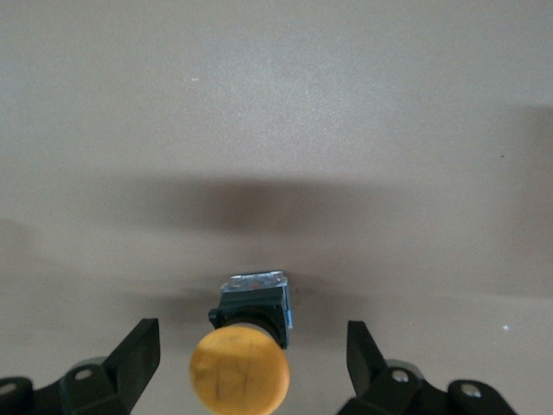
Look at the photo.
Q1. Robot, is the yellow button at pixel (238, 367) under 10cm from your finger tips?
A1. Yes

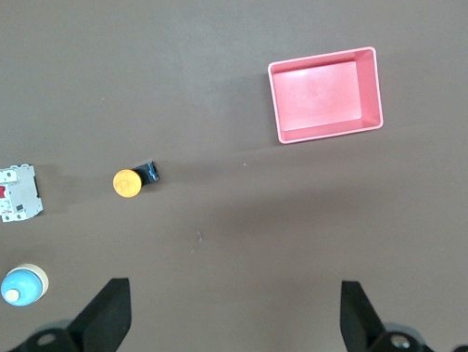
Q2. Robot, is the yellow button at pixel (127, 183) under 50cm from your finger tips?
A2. Yes

